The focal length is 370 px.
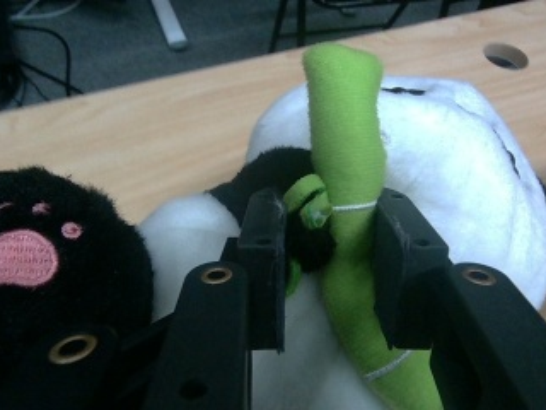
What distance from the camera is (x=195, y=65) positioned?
1384 mm

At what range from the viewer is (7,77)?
4.228 ft

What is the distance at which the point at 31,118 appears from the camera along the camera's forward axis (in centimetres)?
33.2

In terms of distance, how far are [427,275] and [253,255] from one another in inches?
1.41

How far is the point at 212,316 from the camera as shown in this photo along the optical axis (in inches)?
2.41

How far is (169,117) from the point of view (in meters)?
0.34

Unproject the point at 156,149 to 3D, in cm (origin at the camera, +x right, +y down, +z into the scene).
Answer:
(-9.7, -4.6, 31.5)

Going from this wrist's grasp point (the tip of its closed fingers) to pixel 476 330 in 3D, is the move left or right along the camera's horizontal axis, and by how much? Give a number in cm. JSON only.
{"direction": "right", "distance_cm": 1.7}

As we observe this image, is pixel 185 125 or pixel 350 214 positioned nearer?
pixel 350 214

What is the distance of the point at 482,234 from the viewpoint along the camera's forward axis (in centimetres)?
10.2

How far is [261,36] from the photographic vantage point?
4.912 feet

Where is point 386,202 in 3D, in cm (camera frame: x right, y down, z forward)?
(2.9, -0.1, 9.3)

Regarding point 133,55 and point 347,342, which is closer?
point 347,342

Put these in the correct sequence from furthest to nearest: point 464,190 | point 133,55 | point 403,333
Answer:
1. point 133,55
2. point 464,190
3. point 403,333

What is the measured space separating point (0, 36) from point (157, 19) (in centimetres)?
53.6

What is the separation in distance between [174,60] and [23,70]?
52.9cm

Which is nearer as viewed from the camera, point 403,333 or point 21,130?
point 403,333

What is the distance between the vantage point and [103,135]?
32.2 cm

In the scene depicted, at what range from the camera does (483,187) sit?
0.339ft

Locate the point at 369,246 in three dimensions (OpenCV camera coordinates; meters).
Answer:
(0.025, 0.011, 0.095)

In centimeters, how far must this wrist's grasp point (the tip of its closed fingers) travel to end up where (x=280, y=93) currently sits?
27.0

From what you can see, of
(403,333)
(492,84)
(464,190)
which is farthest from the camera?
(492,84)

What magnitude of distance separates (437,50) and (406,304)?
0.41m

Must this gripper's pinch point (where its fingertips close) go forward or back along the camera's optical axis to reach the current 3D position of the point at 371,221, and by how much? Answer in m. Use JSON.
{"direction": "back", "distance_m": 0.019}

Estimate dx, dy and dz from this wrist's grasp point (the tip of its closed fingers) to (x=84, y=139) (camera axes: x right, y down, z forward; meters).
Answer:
(-0.174, -0.063, 0.207)
